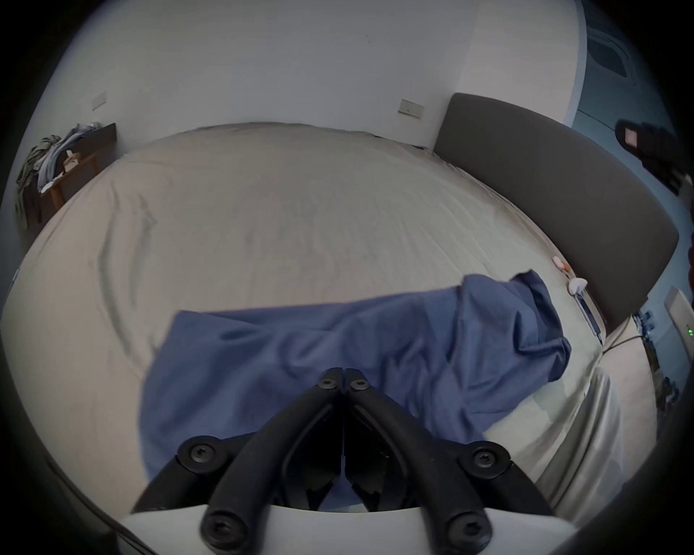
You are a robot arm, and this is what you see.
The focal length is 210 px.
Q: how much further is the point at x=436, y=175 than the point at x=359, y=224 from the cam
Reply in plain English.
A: Compared with the point at x=359, y=224, the point at x=436, y=175 is farther from the lens by 14.5 in.
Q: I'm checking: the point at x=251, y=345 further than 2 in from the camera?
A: yes
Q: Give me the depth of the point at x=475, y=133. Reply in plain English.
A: The camera's distance to the point at x=475, y=133 comes out to 32.4 in.
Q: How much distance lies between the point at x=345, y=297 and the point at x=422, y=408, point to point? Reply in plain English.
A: The 3D distance between the point at x=345, y=297 and the point at x=422, y=408 comes to 5.0 in.
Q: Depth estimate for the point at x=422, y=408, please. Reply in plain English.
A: Measured from the camera, the point at x=422, y=408 is 5.3 in away.
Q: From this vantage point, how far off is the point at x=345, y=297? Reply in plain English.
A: The point at x=345, y=297 has a depth from the camera of 8.2 in.
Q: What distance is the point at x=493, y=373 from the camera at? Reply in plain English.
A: From the viewpoint of this photo, the point at x=493, y=373 is 6.4 in away.
